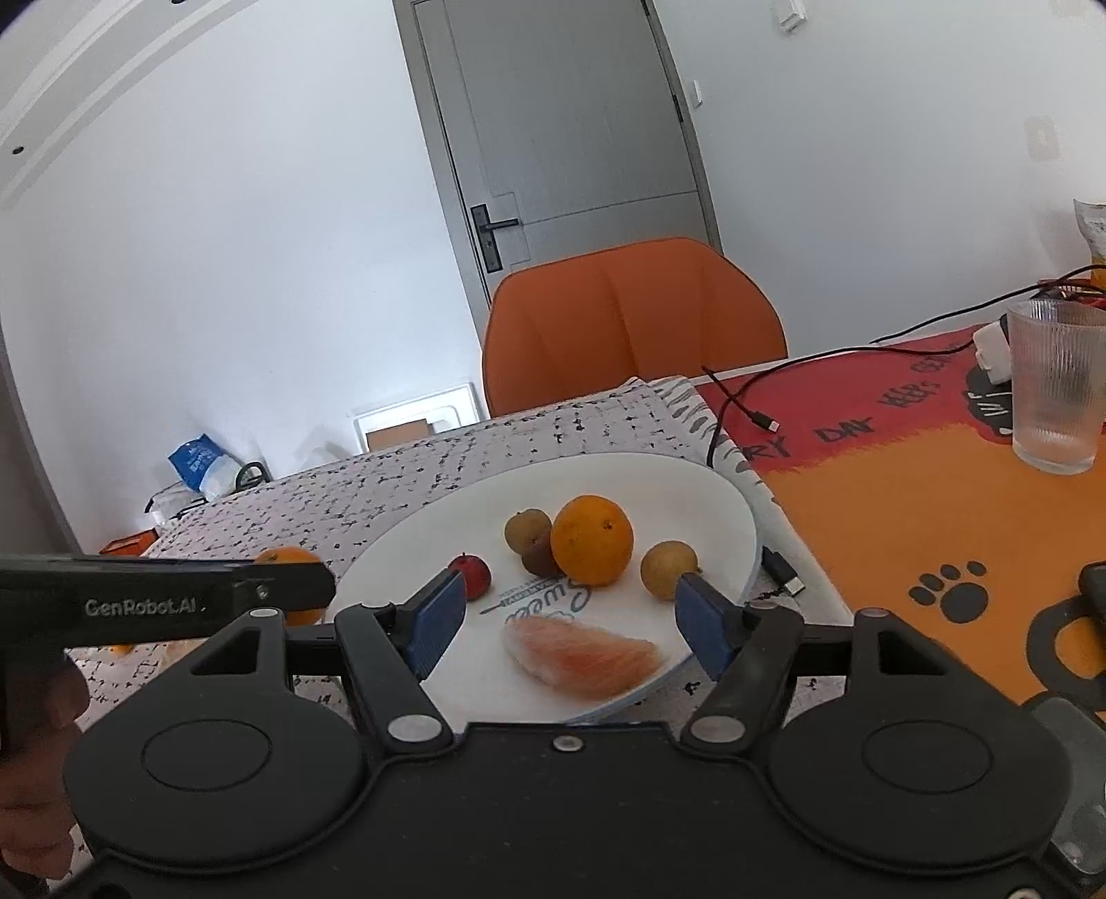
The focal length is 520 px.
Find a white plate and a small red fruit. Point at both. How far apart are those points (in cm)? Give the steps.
White plate: at (670, 497), depth ~ 27.0 cm
Small red fruit: at (482, 572), depth ~ 26.4 cm
Difference across the image ~ 10.7 cm
Depth difference = 27.0 - 26.4 = 0.6 cm
Distance = sqrt(difference across the image**2 + depth difference**2) = sqrt(10.7**2 + 0.6**2) = 10.7 cm
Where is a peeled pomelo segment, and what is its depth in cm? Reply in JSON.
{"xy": [574, 666], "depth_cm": 17.6}
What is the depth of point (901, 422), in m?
0.344
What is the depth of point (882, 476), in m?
0.288
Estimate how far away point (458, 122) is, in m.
1.448
